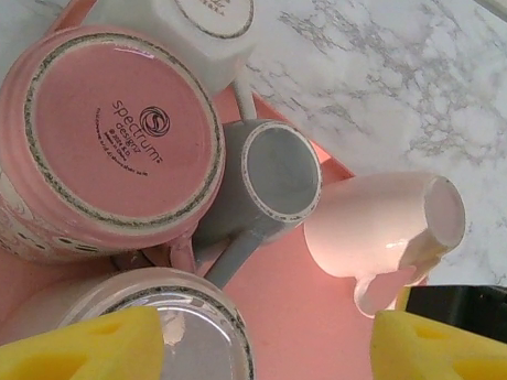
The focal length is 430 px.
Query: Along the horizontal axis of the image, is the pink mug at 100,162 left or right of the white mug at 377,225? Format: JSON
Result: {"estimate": "left"}
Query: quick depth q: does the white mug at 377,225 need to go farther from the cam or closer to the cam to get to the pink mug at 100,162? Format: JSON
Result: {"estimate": "closer"}
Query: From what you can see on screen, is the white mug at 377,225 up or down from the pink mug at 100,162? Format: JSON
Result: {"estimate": "down"}
